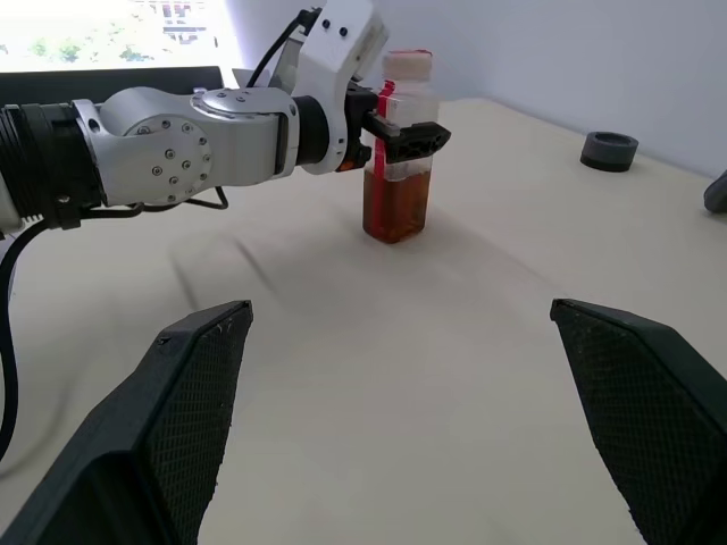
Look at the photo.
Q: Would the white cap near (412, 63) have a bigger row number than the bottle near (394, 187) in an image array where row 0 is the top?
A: no
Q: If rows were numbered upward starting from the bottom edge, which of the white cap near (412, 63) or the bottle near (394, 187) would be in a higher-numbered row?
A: the white cap
